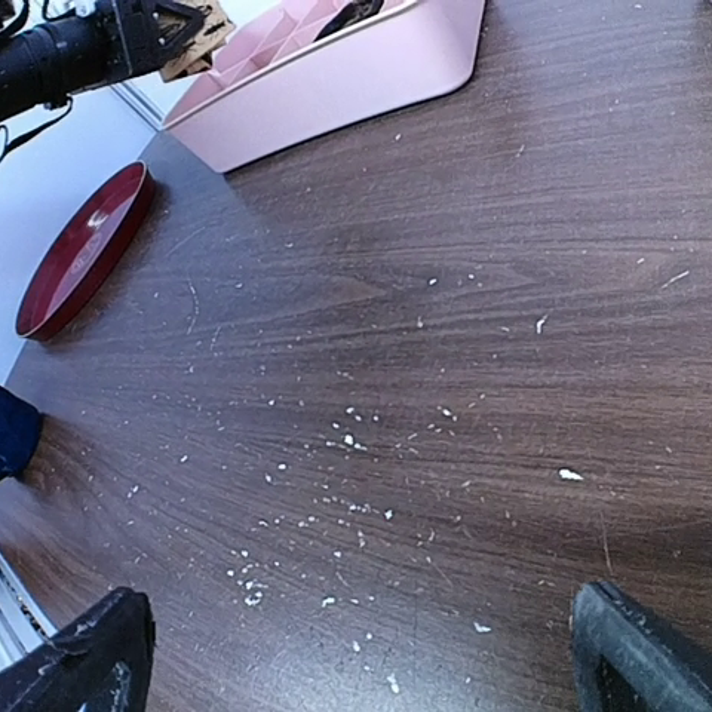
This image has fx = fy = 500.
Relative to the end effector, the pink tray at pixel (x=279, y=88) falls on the left.
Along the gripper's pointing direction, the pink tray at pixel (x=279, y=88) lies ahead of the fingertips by 353 mm.
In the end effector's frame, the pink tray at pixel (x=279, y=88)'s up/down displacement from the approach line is 138 mm up.
